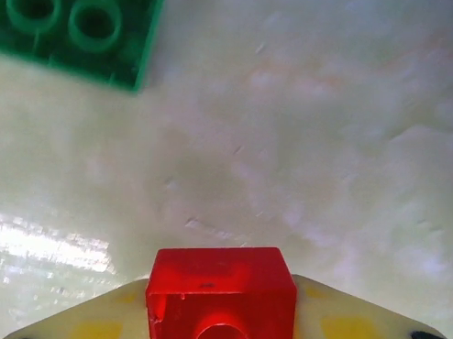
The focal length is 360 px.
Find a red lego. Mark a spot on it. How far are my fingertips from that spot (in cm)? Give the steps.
Where the fingertips would meet: at (220, 297), depth ≈ 9.3 cm
Red lego: at (220, 303), depth ≈ 6.9 cm
Forward = object depth - fingertip depth = 6.9 - 9.3 = -2.4 cm
Right of the fingertips ≈ 0.0 cm
Down from the fingertips ≈ -0.8 cm
Total distance = √(forward² + right² + down²) = √((-2.4)² + 0.0² + (-0.8)²) = 2.5 cm
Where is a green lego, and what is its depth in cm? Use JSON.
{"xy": [55, 5], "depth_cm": 9.3}
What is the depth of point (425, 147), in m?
0.14
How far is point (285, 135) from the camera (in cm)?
12.7
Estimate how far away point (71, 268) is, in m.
0.12
